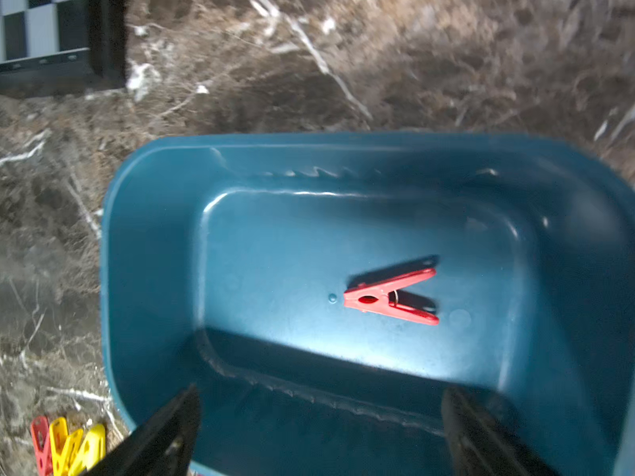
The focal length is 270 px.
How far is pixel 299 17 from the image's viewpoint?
7.05 inches

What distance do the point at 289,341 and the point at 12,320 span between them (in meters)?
0.33

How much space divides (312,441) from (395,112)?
0.20 meters

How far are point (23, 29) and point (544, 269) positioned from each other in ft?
1.29

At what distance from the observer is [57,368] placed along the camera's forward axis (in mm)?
275

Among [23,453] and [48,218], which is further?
[23,453]

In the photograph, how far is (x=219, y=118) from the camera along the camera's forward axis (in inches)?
7.93

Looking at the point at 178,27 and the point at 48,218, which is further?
the point at 48,218

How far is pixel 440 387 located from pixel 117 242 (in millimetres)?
210

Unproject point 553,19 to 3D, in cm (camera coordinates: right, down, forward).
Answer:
(12.3, -10.6, 14.1)

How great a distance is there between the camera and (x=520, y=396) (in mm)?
145

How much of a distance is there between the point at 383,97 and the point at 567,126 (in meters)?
0.10

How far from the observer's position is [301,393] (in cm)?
18.9

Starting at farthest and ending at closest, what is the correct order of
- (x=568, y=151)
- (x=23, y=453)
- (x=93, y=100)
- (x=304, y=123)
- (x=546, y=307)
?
(x=23, y=453) → (x=93, y=100) → (x=304, y=123) → (x=546, y=307) → (x=568, y=151)

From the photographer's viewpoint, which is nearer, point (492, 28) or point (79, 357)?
point (492, 28)

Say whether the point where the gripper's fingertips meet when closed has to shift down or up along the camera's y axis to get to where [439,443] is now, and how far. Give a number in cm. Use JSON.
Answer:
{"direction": "down", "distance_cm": 6.4}

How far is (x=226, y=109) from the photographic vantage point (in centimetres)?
19.9

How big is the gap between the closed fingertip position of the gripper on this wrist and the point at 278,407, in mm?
109

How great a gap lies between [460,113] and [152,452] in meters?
0.19

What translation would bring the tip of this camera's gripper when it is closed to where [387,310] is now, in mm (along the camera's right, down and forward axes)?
(41, -12, 66)

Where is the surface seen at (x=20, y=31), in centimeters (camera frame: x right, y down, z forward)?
(-23.2, -15.1, 21.4)

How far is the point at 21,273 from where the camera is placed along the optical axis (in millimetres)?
281

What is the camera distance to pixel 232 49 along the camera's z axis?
195mm

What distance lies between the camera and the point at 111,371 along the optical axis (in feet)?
0.52

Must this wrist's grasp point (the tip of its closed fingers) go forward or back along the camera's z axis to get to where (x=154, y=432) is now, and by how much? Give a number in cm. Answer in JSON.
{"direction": "back", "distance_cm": 2.4}

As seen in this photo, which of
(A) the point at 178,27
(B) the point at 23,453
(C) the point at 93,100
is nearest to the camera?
(A) the point at 178,27

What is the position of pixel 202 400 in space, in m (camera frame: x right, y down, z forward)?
(-0.081, 0.107, 0.186)
